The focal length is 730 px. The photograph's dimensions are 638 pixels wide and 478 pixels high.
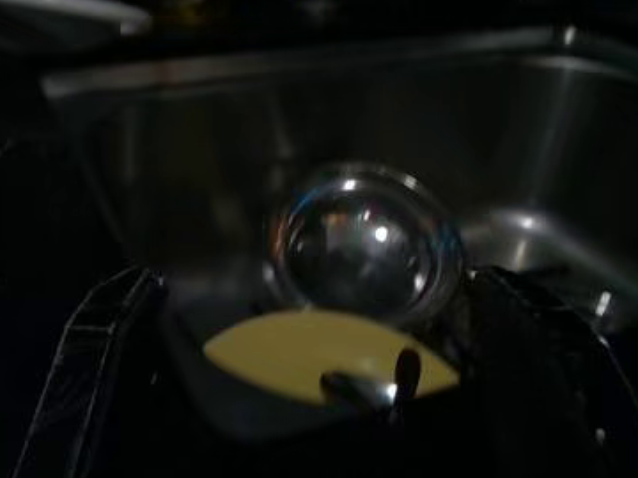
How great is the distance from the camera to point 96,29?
1.552 feet

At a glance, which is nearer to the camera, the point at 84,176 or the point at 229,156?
the point at 84,176

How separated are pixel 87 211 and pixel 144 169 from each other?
20.8cm

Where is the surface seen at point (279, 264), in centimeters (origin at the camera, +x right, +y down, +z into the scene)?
(-3.2, 1.9, 55.9)

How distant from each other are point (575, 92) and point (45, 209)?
510 millimetres

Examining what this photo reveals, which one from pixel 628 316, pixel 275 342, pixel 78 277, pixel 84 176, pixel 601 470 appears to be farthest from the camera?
pixel 628 316

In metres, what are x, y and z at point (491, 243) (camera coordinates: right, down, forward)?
(0.161, 0.004, 0.690)

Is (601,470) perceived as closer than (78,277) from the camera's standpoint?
Yes

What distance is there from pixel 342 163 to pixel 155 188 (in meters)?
0.17

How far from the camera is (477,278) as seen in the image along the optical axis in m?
0.11

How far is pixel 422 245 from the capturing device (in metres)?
0.59

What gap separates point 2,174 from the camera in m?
0.33

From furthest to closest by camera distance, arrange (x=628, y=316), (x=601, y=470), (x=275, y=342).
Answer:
(x=628, y=316) > (x=275, y=342) > (x=601, y=470)

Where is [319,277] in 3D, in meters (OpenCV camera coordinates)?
(0.000, 0.030, 0.576)

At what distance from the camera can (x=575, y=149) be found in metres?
0.67

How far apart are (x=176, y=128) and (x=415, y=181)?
0.24 metres

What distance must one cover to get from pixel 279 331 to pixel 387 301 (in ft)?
0.36

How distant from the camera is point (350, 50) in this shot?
60.7 cm

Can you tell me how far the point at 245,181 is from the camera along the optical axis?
583 millimetres

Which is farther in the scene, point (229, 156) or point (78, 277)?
point (229, 156)

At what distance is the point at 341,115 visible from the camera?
0.61 meters

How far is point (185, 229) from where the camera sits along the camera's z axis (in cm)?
56.1

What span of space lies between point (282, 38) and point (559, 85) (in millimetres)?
261
